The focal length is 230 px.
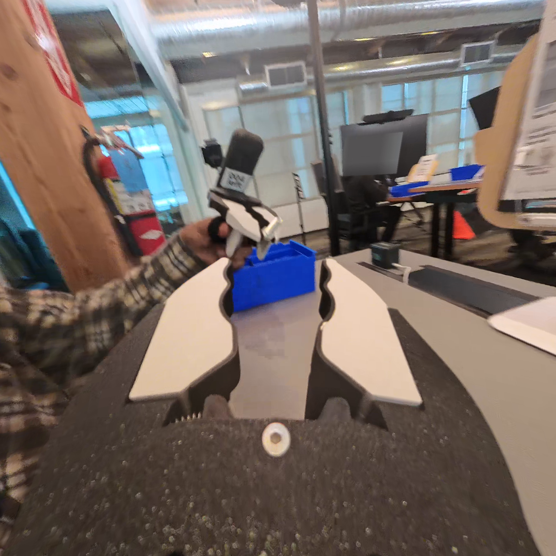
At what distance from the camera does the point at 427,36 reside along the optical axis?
396.2 centimetres

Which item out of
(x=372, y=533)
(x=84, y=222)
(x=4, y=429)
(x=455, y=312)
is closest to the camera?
(x=372, y=533)

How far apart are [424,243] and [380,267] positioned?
3.253 metres

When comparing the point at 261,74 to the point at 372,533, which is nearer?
the point at 372,533

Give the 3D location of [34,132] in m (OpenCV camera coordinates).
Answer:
(-0.608, -0.364, 0.583)

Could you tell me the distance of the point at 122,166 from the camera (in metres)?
0.661

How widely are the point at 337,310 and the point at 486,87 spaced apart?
7.772 meters

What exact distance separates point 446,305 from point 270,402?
0.361 m

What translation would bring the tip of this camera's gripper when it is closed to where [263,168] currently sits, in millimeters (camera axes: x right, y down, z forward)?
(-301, -2324, 4849)

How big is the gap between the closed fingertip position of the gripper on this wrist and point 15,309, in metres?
0.397

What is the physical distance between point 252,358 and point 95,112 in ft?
16.792

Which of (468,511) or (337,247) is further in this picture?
(337,247)

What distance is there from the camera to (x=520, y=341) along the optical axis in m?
0.315

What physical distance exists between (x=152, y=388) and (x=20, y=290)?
0.452 metres

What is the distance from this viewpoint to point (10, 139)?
578mm

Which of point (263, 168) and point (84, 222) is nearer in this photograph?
point (84, 222)

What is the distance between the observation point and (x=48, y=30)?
2.002ft

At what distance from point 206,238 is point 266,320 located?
23.0 centimetres

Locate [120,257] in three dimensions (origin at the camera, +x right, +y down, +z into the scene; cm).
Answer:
(-47.6, -6.2, 70.4)

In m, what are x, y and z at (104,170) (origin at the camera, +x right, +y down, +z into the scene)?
(-0.492, -0.303, 0.660)

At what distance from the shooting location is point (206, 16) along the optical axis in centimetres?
243.8

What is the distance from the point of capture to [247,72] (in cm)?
396.6

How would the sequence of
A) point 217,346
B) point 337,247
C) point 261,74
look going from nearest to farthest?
point 217,346 < point 337,247 < point 261,74

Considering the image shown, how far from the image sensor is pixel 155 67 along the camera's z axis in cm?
235.3

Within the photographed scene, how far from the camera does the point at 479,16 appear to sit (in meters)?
3.108

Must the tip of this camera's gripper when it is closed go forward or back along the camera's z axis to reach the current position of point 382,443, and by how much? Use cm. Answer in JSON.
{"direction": "back", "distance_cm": 9.5}

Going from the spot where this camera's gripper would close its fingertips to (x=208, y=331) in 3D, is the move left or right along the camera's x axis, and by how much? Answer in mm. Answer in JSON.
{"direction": "left", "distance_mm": 24}
